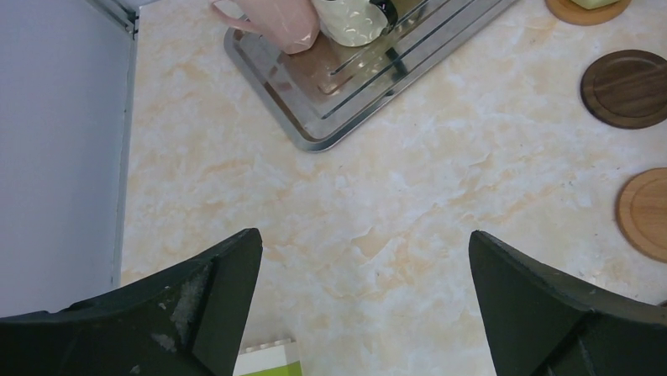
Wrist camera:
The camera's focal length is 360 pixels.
**How far forward of the tool tip is the ringed dark coaster at (632, 82), along the tool axis (cm)? Round it. Say it as you would aloud.**
twenty-five centimetres

**For alignment with the ringed dark coaster at (632, 82), what lateral step should the arm take (cm)? Round it. Say it as you would aloud.**
right twenty-eight centimetres

